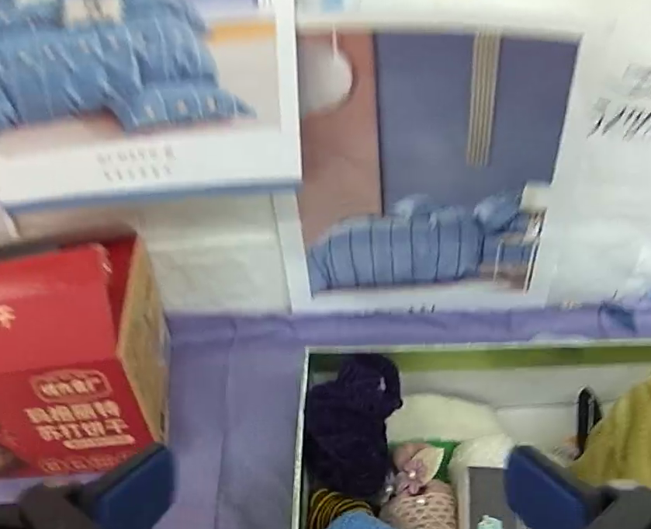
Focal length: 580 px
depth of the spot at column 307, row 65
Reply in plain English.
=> The range from the camera to the spot at column 307, row 65 is 0.327 meters.
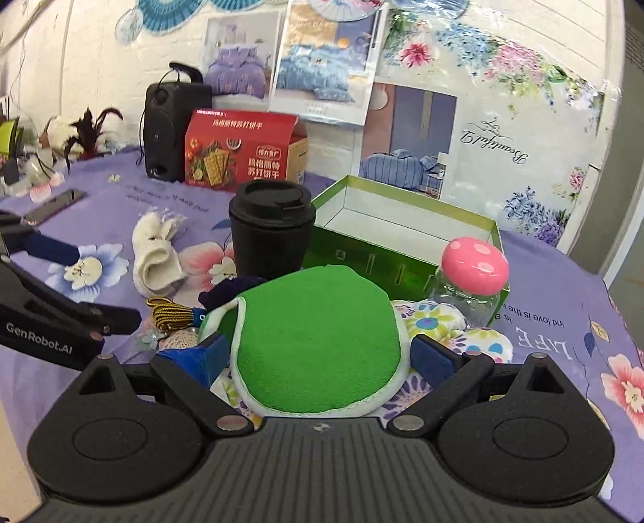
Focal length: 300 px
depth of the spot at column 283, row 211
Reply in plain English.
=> The range from the camera to the spot at column 283, row 211 is 0.260 meters.
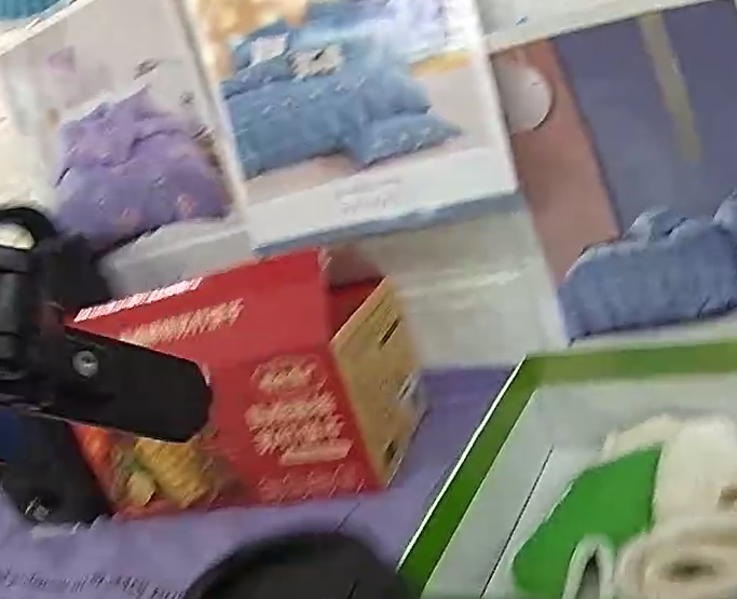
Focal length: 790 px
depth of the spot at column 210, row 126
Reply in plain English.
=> The range from the camera to the spot at column 210, row 126 is 0.602 meters.
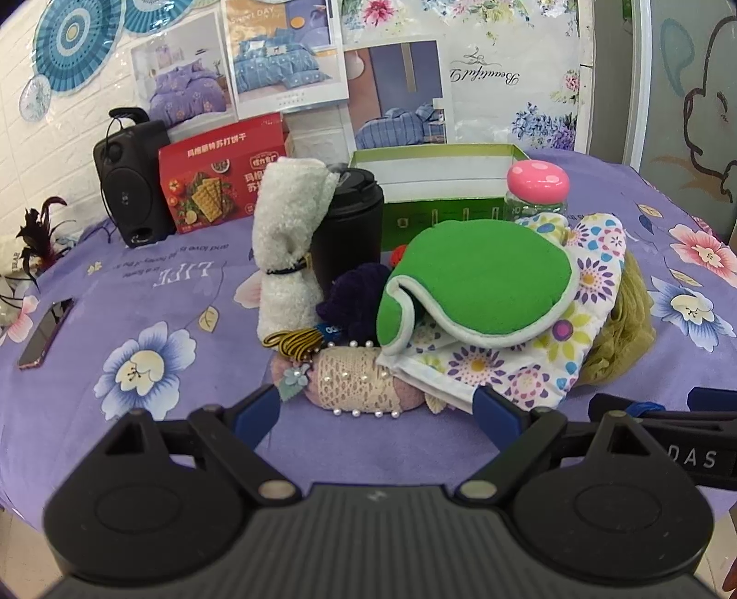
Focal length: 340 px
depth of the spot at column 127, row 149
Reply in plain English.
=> The range from the camera to the spot at column 127, row 149 is 0.419 meters.
